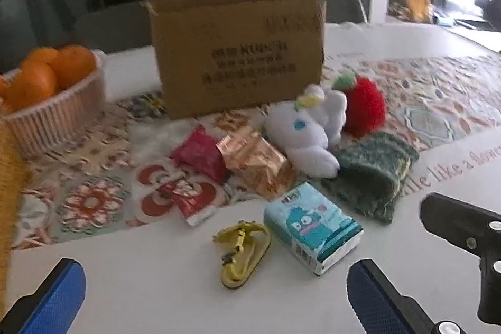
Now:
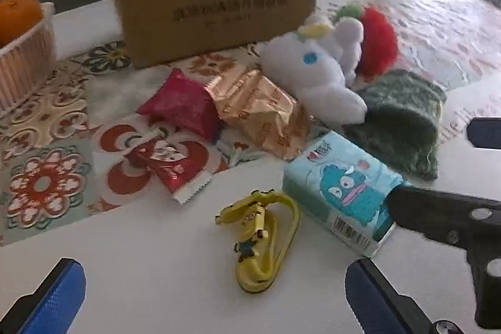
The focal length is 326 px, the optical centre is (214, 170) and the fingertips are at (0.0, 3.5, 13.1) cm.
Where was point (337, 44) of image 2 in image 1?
[324, 113]
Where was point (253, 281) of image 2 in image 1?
[232, 280]
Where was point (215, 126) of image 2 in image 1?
[224, 172]
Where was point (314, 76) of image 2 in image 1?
[302, 139]
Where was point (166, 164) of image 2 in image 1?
[184, 197]
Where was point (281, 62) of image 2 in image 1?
[278, 127]
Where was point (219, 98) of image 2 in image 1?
[226, 153]
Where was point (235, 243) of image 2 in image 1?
[222, 254]
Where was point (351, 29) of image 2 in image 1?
[336, 101]
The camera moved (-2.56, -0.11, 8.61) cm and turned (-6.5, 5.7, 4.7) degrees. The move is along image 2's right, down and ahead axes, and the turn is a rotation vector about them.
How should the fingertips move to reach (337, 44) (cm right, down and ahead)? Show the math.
Match in image 1: (324, 113)
Lens distortion: too large to triangulate
Estimated depth: about 24.4 cm
Right of the camera: about 10.3 cm
Down from the camera: about -10.5 cm
Offset = (right, down, depth) - fingertips = (10.3, -10.5, 24.4) - (0.0, 3.5, 13.1) = (10.3, -14.0, 11.3) cm
Would the fingertips close on that exact spot? no
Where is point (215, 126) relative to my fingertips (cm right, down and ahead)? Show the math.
Match in image 1: (224, 172)
Lens distortion: small
Corrected for the turn = (224, 172) rotated by (6.5, -5.7, -4.7) degrees = (190, 135)
Shift in x = 190 - 215 = -25 px
Pixels from centre = 190 - 214 = -24 px
Depth = (focal length * move right - pixels from centre * move ahead) / shift = (326 * (-2.56) - (-24) * 8.61) / (-25) = (-834.56 - (-206.64)) / (-25) = -627.92 / (-25) = 25.1 cm
Right of the camera = (x - centre x) * depth / focal length = (215 - 214) * 25.1 / 326 = 0.1 cm
Down from the camera = (y - centre y) * depth / focal length = (126 - 170) * 25.1 / 326 = -3.4 cm
Offset = (right, down, depth) - fingertips = (0.1, -3.4, 25.1) - (0.0, 3.5, 13.1) = (0.1, -6.9, 12.0) cm
Would the fingertips close on that exact spot? no
